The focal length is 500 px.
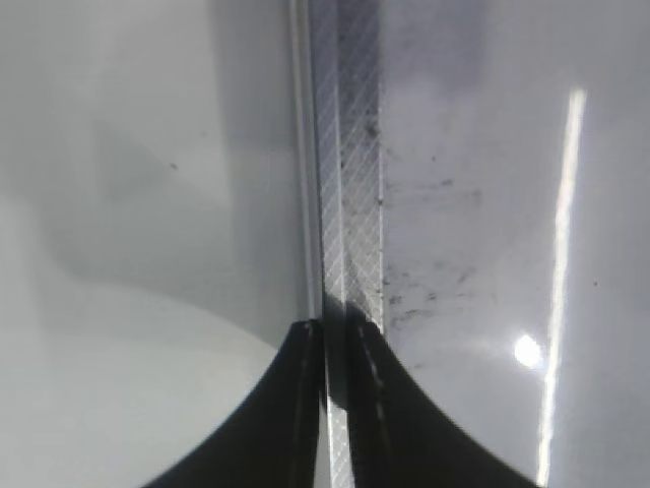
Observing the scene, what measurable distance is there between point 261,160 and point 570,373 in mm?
107

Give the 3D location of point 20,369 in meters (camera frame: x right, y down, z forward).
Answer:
(-0.063, 0.029, 0.104)

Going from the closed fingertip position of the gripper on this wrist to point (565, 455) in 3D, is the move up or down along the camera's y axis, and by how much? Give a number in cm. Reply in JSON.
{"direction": "down", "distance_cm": 3.4}

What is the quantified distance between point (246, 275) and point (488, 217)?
0.190ft

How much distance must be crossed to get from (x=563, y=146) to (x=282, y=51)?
69 millimetres

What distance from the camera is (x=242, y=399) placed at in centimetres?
12.2

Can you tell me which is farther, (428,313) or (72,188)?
(428,313)

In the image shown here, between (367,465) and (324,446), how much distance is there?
0.053 meters

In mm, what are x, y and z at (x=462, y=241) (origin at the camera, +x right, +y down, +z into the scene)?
(32, 3, 118)

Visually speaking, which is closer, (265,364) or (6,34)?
(6,34)

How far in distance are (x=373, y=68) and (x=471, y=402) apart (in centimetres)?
9.2

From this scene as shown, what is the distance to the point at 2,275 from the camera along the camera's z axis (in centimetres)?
9.7

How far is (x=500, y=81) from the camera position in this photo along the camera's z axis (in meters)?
0.109

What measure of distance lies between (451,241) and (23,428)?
10.2 cm

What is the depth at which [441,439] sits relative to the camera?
7.2 cm

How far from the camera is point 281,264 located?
114 millimetres

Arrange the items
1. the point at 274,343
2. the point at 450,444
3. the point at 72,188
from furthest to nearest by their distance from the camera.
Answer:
the point at 274,343 → the point at 72,188 → the point at 450,444

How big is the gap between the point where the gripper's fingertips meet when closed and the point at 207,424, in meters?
0.033

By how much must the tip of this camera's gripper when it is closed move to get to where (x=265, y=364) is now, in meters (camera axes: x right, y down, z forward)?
(-0.017, -0.002, 0.001)

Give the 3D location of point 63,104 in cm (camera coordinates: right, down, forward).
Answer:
(-4.8, -2.2, 9.2)

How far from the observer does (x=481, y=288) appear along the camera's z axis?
0.407 feet

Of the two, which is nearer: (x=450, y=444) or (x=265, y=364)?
(x=450, y=444)

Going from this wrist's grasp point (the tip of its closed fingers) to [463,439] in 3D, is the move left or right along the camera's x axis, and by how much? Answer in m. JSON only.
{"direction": "right", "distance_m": 0.017}

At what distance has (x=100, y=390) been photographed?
0.362 ft

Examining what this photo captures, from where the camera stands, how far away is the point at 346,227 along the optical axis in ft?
0.352

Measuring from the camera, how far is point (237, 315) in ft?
0.375

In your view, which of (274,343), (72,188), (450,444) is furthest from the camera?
(274,343)
